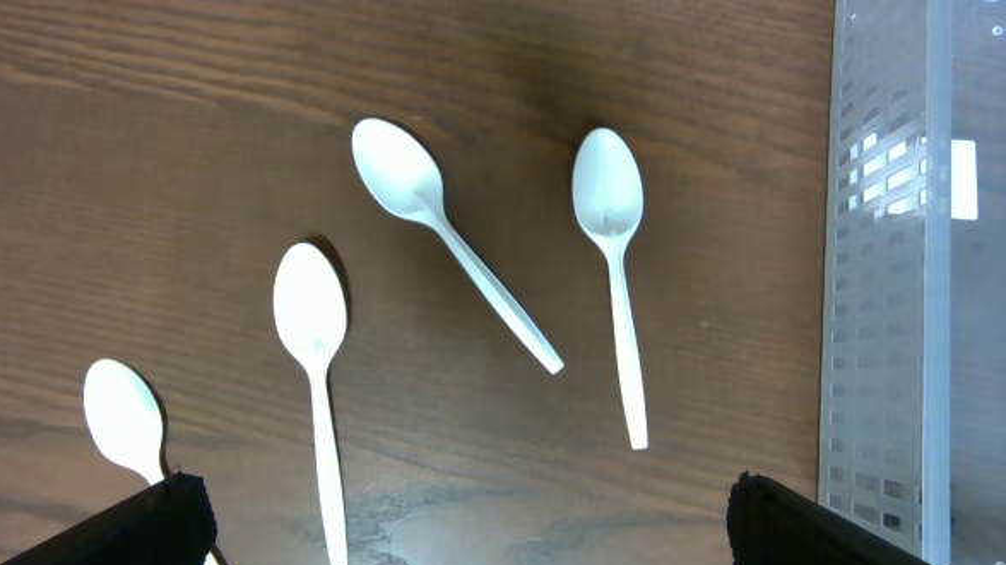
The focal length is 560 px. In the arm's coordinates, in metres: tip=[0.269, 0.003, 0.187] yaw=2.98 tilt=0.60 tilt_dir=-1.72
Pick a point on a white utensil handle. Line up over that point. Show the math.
White utensil handle: pixel (502, 302)
Going straight down, the gripper lands at: (462, 429)
Offset right in the image: about 0.021 m
Offset up in the image: about 0.067 m
Image right, in the arm's axes = (cos(yaw), sin(yaw)) = (cos(2.98), sin(2.98)) = (-0.987, 0.161)
Image up, in the arm's axes = (-sin(yaw), cos(yaw)) = (-0.161, -0.987)
Move = offset right * image right + offset up * image up = 0.021 * (-0.987, 0.161) + 0.067 * (-0.161, -0.987) = (-0.032, -0.063) m
Goal = tip + move = (0.269, 0.003) + (-0.032, -0.063) = (0.237, -0.060) m
Length of the move = sqrt((-0.032)^2 + (-0.063)^2) = 0.071 m
Lined up before the move (within 0.02 m)? 0.071 >= 0.02, so no
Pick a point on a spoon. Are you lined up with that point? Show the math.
Spoon: pixel (396, 165)
Going straight down, the gripper lands at: (462, 429)
Offset right in the image: about -0.037 m
Offset up in the image: about 0.140 m
Image right, in the arm's axes = (cos(yaw), sin(yaw)) = (cos(2.98), sin(2.98)) = (-0.987, 0.161)
Image up, in the arm's axes = (-sin(yaw), cos(yaw)) = (-0.161, -0.987)
Move = offset right * image right + offset up * image up = -0.037 * (-0.987, 0.161) + 0.140 * (-0.161, -0.987) = (0.014, -0.144) m
Goal = tip + move = (0.269, 0.003) + (0.014, -0.144) = (0.283, -0.141) m
Length of the move = sqrt(0.014^2 + (-0.144)^2) = 0.145 m
Lined up (within 0.02 m)? 0.145 >= 0.02, so no
